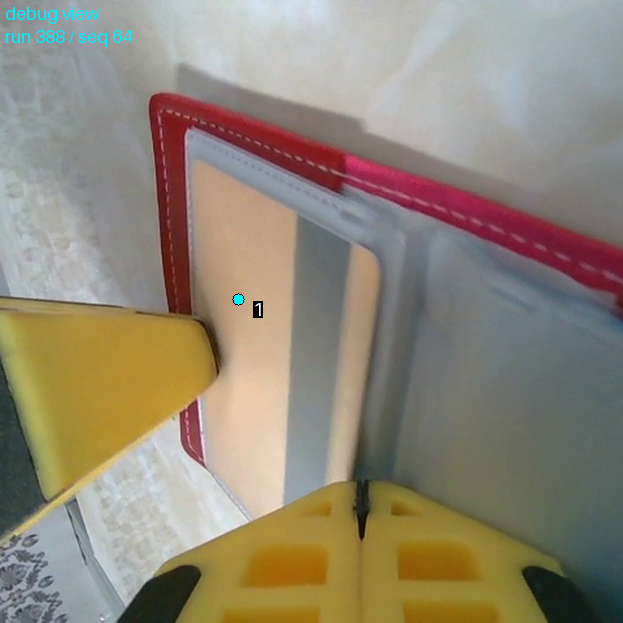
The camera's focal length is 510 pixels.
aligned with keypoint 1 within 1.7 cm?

No.

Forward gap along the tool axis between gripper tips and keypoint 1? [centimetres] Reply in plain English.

3.5 cm or so.

